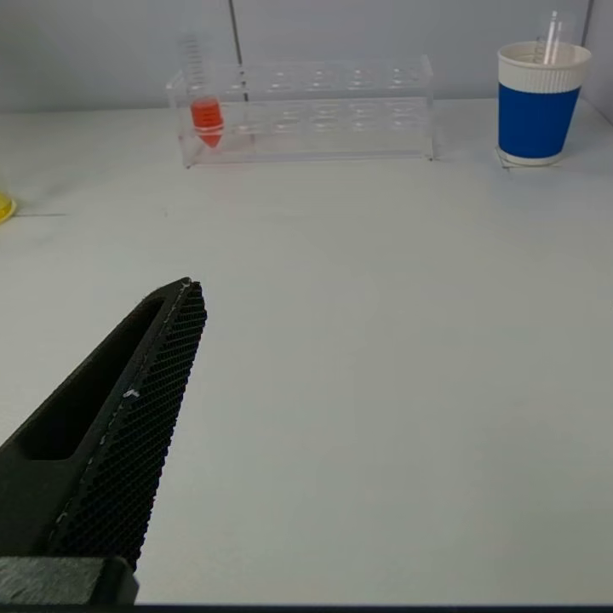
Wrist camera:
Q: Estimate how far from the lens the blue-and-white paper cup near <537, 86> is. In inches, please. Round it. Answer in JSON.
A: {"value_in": 18}
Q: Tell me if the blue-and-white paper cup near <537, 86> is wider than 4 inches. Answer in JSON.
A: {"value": false}
